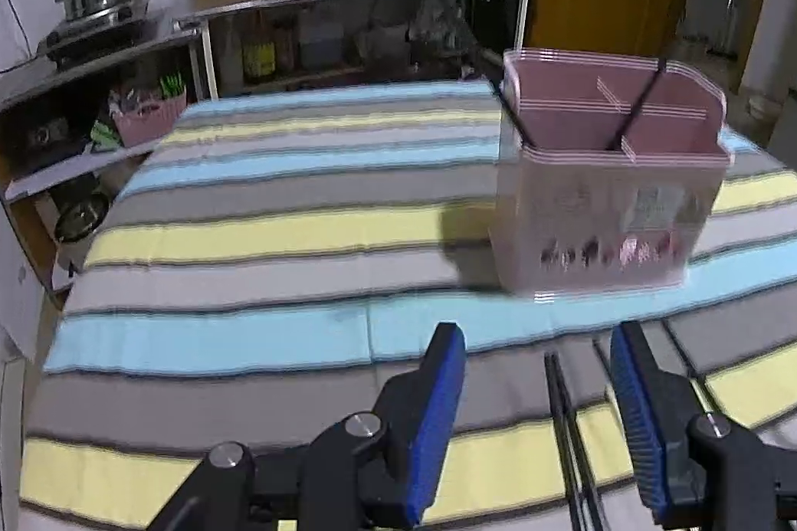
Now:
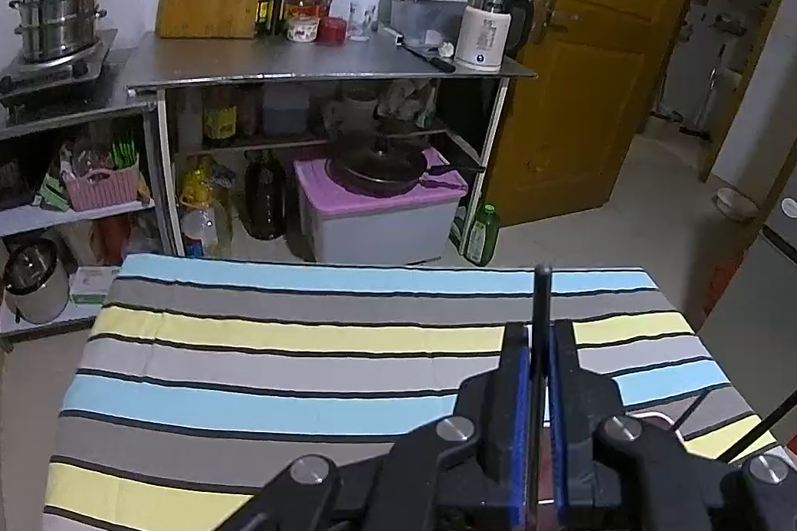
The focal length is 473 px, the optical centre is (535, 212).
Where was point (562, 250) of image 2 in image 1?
hidden
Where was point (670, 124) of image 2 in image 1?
[697, 45]
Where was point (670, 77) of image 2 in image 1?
[689, 0]
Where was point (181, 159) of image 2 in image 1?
hidden
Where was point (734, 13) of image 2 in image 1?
out of view
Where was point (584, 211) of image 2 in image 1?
hidden
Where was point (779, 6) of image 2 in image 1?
out of view
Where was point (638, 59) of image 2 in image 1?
out of view
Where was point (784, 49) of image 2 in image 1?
out of view
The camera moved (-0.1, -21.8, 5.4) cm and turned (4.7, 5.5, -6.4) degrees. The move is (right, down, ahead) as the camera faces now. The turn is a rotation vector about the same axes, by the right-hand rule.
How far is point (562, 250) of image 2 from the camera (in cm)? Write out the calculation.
Same point in image 1: hidden, so can't triangulate
Estimated depth ~ 196.8 cm
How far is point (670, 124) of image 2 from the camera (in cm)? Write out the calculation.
Same point in image 1: (697, 45)
Lens distortion: too large to triangulate
Estimated depth ~ 372.9 cm
